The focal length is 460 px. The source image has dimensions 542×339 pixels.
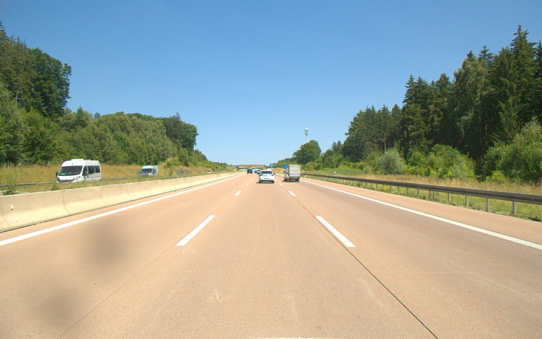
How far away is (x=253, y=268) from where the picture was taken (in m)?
7.22

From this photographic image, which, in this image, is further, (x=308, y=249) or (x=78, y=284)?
(x=308, y=249)

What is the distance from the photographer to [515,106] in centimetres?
7752

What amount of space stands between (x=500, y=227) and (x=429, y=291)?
781 centimetres

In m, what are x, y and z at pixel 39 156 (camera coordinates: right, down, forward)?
(-36.99, -2.02, 74.18)

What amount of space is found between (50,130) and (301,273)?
7860 centimetres

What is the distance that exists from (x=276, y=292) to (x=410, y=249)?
421 cm

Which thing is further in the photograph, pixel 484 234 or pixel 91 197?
pixel 91 197

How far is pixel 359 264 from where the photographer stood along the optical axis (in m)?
7.60

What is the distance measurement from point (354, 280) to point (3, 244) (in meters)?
7.26

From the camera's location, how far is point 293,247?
9106 millimetres

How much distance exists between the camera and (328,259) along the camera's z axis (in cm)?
787

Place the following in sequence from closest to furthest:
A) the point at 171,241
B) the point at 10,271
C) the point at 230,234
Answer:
the point at 10,271 → the point at 171,241 → the point at 230,234

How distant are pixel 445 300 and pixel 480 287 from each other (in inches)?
35.5

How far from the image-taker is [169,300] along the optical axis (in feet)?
17.9

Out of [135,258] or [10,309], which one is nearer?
[10,309]

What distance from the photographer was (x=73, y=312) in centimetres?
490

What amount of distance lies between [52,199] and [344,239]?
9232mm

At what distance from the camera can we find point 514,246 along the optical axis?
943 centimetres

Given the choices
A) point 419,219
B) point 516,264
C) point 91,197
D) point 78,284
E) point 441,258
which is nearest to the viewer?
point 78,284

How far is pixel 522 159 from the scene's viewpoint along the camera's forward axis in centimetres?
4025

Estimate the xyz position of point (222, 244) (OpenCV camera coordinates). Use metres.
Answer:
(-0.98, 1.46, 9.41)

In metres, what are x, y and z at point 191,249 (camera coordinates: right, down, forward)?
(-1.52, 1.46, 8.84)
